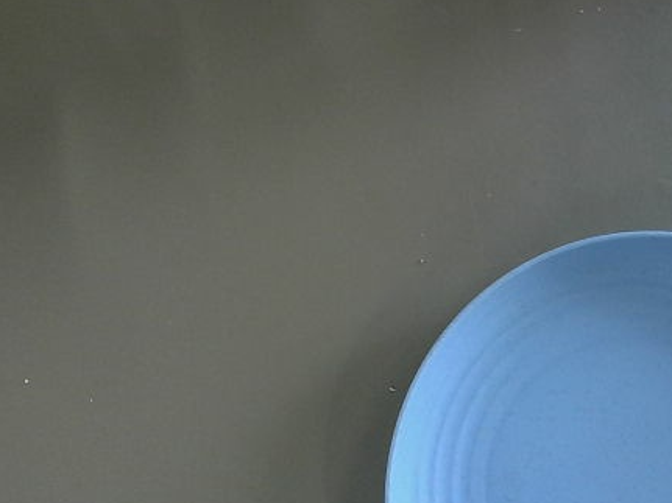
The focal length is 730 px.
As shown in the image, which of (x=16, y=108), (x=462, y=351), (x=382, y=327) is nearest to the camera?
(x=462, y=351)

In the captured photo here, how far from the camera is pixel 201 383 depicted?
1.083 ft

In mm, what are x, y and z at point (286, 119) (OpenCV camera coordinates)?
(-23, -61, 342)

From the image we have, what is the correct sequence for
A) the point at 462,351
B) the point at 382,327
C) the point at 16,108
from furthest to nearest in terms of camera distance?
the point at 16,108 → the point at 382,327 → the point at 462,351

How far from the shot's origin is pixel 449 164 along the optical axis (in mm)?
335

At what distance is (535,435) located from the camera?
31.3 centimetres

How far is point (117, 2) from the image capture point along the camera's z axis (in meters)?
0.35

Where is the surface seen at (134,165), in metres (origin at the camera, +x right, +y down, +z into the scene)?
(-0.092, -0.039, 0.344)

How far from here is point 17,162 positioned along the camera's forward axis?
34.8 cm

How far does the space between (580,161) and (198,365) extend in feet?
0.65

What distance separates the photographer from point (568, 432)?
31.2 centimetres

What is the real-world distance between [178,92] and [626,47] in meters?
0.21

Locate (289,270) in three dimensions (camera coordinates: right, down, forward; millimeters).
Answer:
(-21, 9, 334)

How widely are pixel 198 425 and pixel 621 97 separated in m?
0.25

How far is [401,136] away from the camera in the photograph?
33.8 centimetres

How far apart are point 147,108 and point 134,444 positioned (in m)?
0.15

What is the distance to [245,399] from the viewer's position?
1.077 ft

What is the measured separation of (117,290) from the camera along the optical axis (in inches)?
13.29

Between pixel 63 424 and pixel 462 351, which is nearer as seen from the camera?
pixel 462 351

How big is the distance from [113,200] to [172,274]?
44mm

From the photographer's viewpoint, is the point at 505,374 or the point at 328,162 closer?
the point at 505,374

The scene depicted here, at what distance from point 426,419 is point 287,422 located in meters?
0.06
